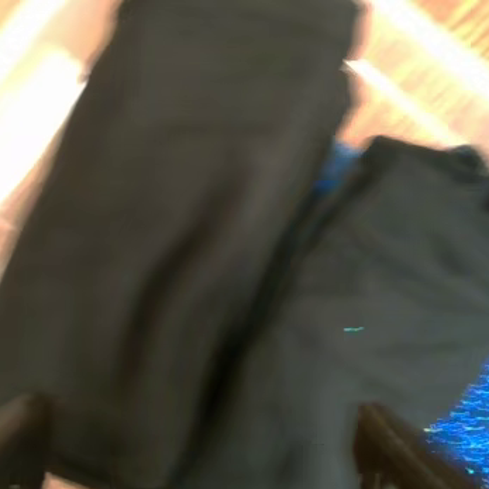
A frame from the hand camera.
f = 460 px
fingertips to the black cloth at (214, 103), full move in tool frame pls
(1) right by 0.006 m, then up by 0.045 m, then forward by 0.130 m
(2) right by 0.006 m, then down by 0.045 m, then forward by 0.130 m
1
